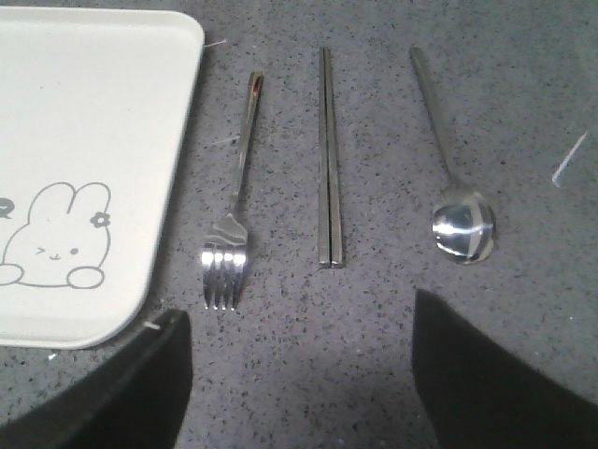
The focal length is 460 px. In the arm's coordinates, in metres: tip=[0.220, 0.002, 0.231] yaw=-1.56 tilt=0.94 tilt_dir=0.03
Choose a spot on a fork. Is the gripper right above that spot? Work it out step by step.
Fork: at (225, 245)
Where the gripper would land: (317, 423)
Offset right in the image: about -0.050 m
Offset up in the image: about 0.094 m
Image right, in the arm's axes = (cos(yaw), sin(yaw)) = (cos(-1.56), sin(-1.56)) = (0.011, -1.000)
Image up, in the arm's axes = (-sin(yaw), cos(yaw)) = (1.000, 0.011)
Move = offset right * image right + offset up * image up = -0.050 * (0.011, -1.000) + 0.094 * (1.000, 0.011) = (0.093, 0.051) m
Goal = tip + move = (0.220, 0.002) + (0.093, 0.051) = (0.313, 0.053) m
Length of the move = sqrt(0.093^2 + 0.051^2) = 0.106 m
Lined up (within 0.02 m)? 0.106 >= 0.02, so no
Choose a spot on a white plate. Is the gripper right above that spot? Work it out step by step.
White plate: at (98, 81)
Where the gripper would land: (317, 423)
Offset right in the image: about -0.152 m
Offset up in the image: about 0.233 m
Image right, in the arm's axes = (cos(yaw), sin(yaw)) = (cos(-1.56), sin(-1.56)) = (0.011, -1.000)
Image up, in the arm's axes = (-sin(yaw), cos(yaw)) = (1.000, 0.011)
Move = offset right * image right + offset up * image up = -0.152 * (0.011, -1.000) + 0.233 * (1.000, 0.011) = (0.231, 0.155) m
Goal = tip + move = (0.220, 0.002) + (0.231, 0.155) = (0.451, 0.157) m
Length of the move = sqrt(0.231^2 + 0.155^2) = 0.278 m
Lined up (within 0.02 m)? 0.278 >= 0.02, so no
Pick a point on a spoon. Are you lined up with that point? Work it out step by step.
Spoon: at (463, 228)
Where the gripper would land: (317, 423)
Offset right in the image: about 0.091 m
Offset up in the image: about 0.105 m
Image right, in the arm's axes = (cos(yaw), sin(yaw)) = (cos(-1.56), sin(-1.56)) = (0.011, -1.000)
Image up, in the arm's axes = (-sin(yaw), cos(yaw)) = (1.000, 0.011)
Move = offset right * image right + offset up * image up = 0.091 * (0.011, -1.000) + 0.105 * (1.000, 0.011) = (0.106, -0.090) m
Goal = tip + move = (0.220, 0.002) + (0.106, -0.090) = (0.326, -0.088) m
Length of the move = sqrt(0.106^2 + (-0.090)^2) = 0.139 m
Lined up (within 0.02 m)? 0.139 >= 0.02, so no
